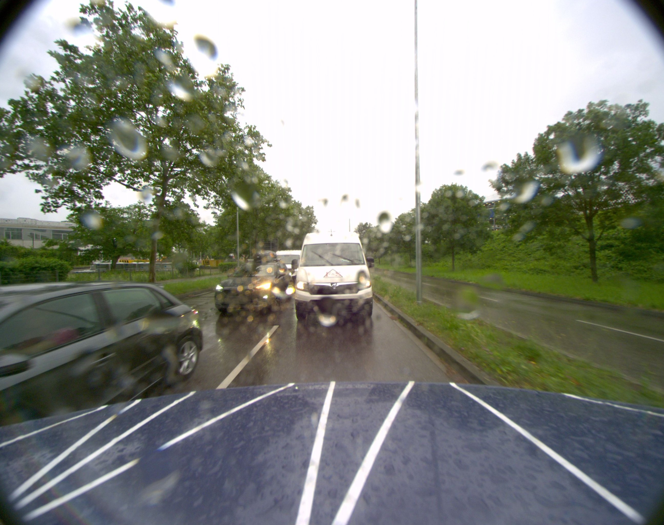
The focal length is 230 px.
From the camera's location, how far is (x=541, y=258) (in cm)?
2149

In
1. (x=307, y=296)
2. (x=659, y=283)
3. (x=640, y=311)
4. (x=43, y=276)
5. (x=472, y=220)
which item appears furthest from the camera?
(x=472, y=220)

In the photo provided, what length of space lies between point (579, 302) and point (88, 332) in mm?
14061

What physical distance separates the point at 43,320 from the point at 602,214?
57.1ft

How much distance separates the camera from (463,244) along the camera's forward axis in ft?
81.3

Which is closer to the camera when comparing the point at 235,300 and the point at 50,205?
the point at 235,300

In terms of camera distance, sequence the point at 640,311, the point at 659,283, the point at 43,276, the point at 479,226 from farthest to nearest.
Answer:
the point at 479,226, the point at 43,276, the point at 659,283, the point at 640,311

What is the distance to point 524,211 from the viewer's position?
13.1m

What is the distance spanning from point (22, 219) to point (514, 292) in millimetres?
94111

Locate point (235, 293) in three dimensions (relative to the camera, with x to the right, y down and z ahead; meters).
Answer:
(-2.78, 0.80, 6.62)

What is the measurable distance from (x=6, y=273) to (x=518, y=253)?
4047 cm

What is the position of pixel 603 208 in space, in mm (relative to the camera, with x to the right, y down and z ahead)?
(14752, -3072, 12732)

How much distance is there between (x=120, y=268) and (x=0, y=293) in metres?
21.3

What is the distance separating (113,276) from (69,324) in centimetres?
2480

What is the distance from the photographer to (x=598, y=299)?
9.07 m

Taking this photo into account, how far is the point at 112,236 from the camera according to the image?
25.0 m

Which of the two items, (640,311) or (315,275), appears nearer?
(315,275)

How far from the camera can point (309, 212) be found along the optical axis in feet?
163

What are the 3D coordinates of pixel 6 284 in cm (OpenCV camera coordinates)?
(-1784, 105, 1274)

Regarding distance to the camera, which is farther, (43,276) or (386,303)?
(43,276)

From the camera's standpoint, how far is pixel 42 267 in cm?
1433

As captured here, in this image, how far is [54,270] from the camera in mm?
14755

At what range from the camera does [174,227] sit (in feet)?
47.5
